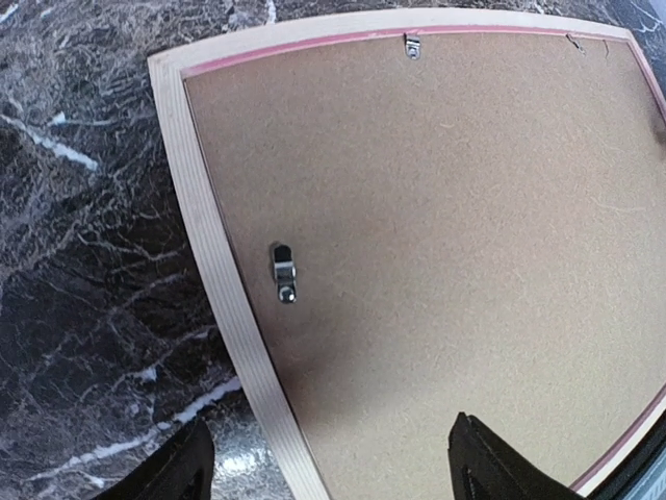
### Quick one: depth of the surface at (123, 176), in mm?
148 millimetres

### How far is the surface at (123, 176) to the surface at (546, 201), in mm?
224 millimetres

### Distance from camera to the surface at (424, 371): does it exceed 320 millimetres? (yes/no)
no

